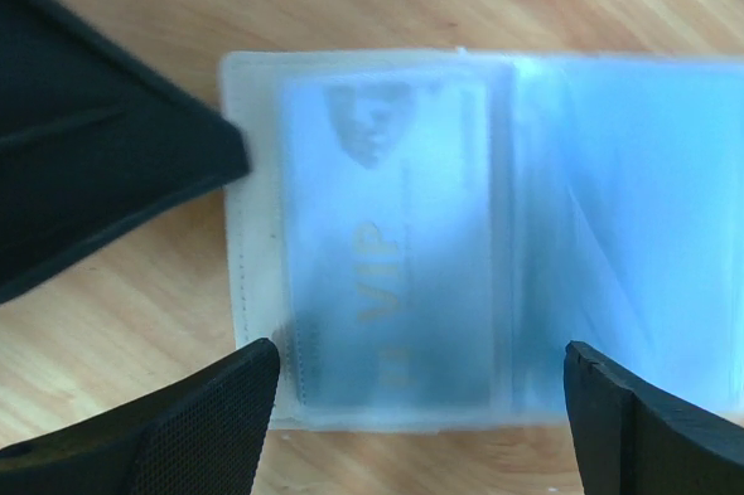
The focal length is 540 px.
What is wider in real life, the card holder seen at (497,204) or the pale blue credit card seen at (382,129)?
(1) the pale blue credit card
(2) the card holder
2
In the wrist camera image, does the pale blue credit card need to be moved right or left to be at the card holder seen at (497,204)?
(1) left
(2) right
2
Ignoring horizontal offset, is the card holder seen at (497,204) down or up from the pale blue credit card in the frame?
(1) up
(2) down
2
